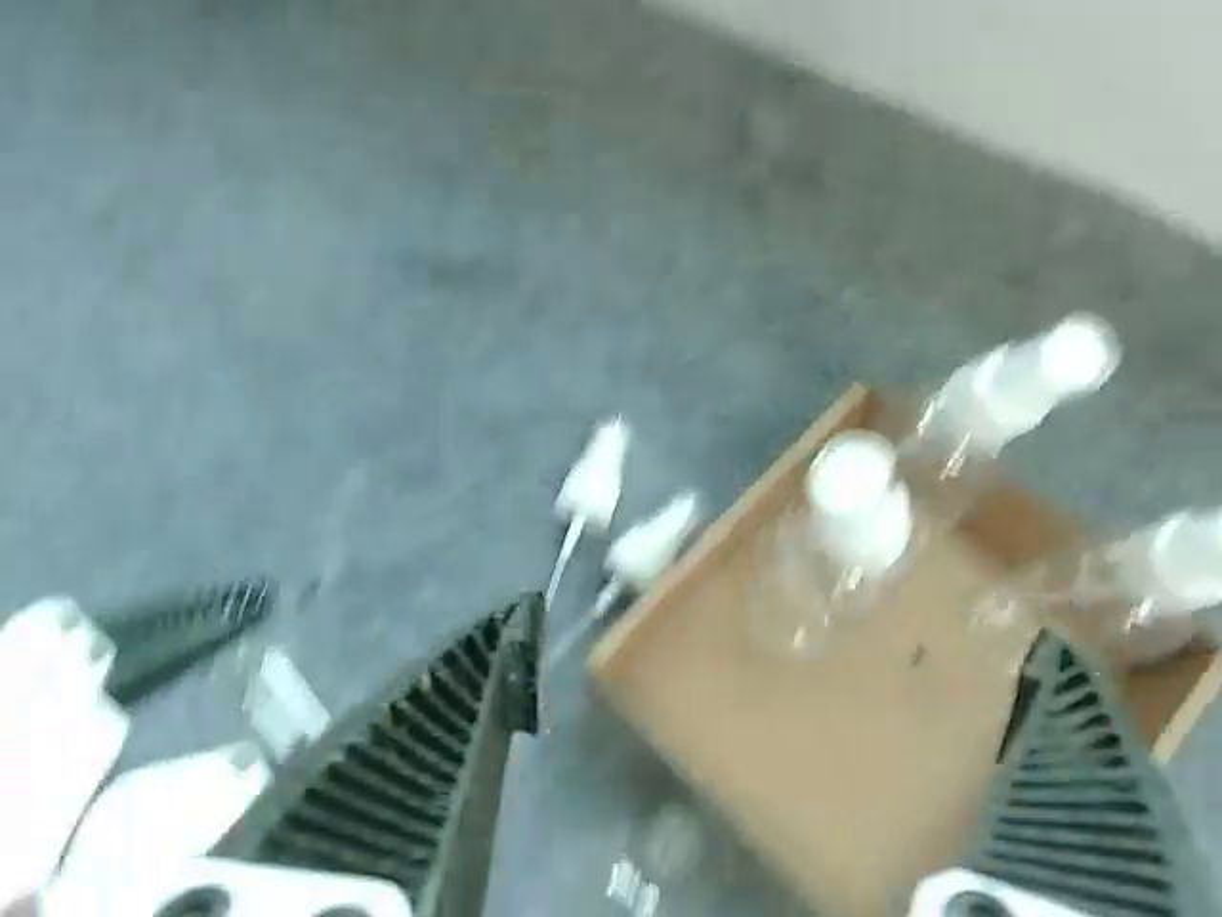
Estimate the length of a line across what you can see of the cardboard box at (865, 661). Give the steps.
Physical span ≈ 15.4 cm
Edge pixels: (718, 809), (1030, 497)
Apparent span = √((1030 − 718)² + (809 − 497)²) = 441 px
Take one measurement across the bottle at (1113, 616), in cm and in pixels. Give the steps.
Physical span ≈ 3.7 cm
Edge pixels: (1090, 549), (1131, 666)
Apparent span = √((1131 − 1090)² + (666 − 549)²) = 124 px
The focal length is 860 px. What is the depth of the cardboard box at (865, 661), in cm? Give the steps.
Distance from the camera = focal length × physical span ÷ apparent span = 860 × 15.4 ÷ 441 = 30.0 cm
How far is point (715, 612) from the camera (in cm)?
32.6
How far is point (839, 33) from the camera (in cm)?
41.5
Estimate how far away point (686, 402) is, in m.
0.363
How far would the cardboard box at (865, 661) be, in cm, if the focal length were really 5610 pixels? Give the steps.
Distance from the camera = focal length × physical span ÷ apparent span = 5610 × 15.4 ÷ 441 = 195.9 cm
